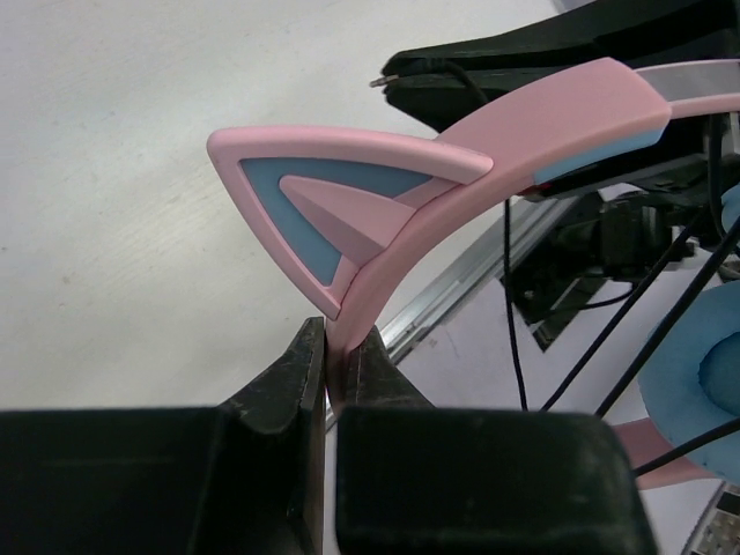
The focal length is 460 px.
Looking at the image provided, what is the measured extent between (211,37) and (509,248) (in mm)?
368

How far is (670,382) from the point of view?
0.169m

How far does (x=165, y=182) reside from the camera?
0.379 meters

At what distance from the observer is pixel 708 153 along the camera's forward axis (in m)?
0.164

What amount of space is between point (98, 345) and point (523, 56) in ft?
1.140

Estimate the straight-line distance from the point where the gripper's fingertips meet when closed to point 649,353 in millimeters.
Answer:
122

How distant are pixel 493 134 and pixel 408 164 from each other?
19mm

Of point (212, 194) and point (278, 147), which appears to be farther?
point (212, 194)

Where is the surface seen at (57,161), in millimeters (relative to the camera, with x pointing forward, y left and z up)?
(347, 235, 93)

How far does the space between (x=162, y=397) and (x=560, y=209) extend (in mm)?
486

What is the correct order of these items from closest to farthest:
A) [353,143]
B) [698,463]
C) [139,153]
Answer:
[353,143], [698,463], [139,153]

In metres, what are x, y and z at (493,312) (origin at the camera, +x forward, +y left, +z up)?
(0.509, -0.148, -0.035)

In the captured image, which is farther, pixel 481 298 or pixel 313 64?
pixel 481 298

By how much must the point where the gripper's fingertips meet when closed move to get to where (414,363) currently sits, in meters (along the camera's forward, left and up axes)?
(0.313, -0.059, -0.066)

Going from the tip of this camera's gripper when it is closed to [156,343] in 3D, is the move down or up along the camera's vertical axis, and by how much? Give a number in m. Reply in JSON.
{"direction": "down", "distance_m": 0.034}

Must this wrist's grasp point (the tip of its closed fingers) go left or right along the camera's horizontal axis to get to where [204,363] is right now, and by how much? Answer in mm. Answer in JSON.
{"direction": "left", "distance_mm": 127}

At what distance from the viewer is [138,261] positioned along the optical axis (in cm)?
36.6

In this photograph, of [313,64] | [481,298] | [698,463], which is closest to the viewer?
[698,463]

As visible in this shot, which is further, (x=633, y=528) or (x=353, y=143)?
(x=353, y=143)

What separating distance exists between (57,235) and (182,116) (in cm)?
14.0

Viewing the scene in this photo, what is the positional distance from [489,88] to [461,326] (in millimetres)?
336

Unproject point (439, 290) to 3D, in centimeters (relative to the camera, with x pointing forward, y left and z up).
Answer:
(48.5, -8.4, -0.9)

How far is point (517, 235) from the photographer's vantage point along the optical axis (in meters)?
0.535

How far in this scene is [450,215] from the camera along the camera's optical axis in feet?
0.304

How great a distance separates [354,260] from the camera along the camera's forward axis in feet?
0.348

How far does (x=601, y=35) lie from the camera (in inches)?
6.86

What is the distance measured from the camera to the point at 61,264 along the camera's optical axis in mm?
344
